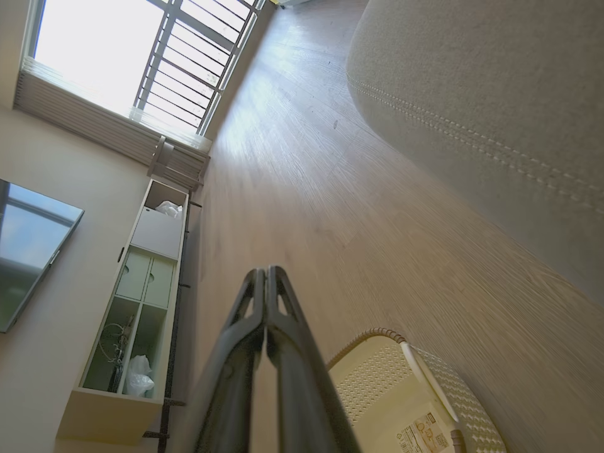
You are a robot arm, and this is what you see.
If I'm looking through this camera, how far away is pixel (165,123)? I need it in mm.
Roughly 3247 millimeters from the viewpoint.
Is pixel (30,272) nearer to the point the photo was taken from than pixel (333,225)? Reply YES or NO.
NO
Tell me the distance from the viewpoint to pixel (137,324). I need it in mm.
Estimated at 1473 millimeters.
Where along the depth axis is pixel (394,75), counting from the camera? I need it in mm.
The camera is 314 millimeters from pixel (394,75).
